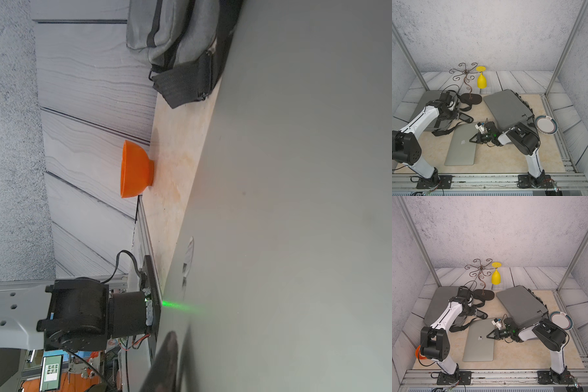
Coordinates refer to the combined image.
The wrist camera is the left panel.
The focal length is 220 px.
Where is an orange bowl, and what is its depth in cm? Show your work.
Location: (134, 169)
Opposite edges: (136, 195), (138, 145)
Size in pixels = sqrt((138 - 136)^2 + (195 - 145)^2) = 50 px
Physical size: about 9.4 cm
Distance = focal length * physical size / size in pixels = 220 * 9.4 / 50 = 41.4 cm
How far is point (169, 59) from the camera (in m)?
0.232
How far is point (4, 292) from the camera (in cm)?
28.2
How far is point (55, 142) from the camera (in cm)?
48.0
